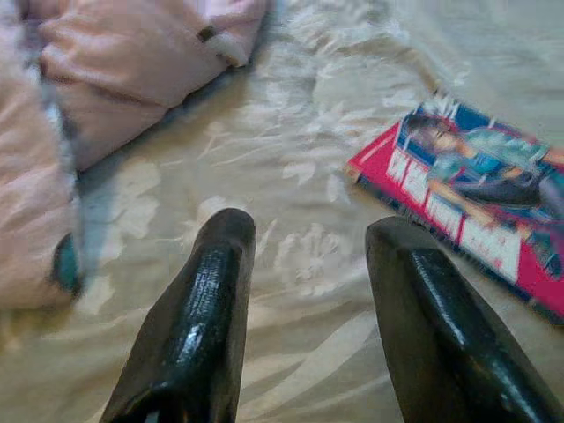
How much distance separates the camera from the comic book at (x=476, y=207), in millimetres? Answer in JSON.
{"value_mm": 293}
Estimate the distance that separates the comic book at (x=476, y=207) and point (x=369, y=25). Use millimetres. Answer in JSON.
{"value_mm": 314}
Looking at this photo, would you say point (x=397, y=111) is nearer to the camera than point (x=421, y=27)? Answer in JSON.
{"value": true}
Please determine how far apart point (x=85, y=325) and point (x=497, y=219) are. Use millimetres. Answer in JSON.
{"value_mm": 319}
